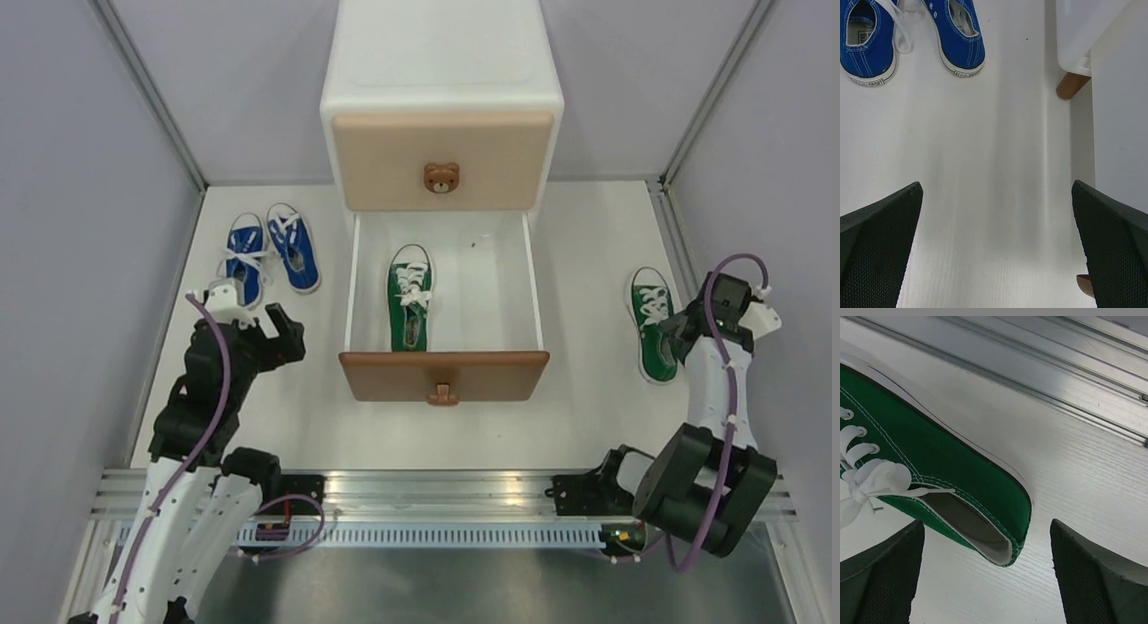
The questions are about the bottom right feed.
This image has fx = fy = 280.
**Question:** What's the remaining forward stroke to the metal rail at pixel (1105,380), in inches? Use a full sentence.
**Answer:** Along the tool axis, the metal rail at pixel (1105,380) sits beyond the tool tip by 5.0 inches.

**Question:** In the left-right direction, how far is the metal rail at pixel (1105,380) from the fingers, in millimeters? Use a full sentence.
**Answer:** The left-right offset of the metal rail at pixel (1105,380) with respect to the end effector is 96 millimeters to the right.

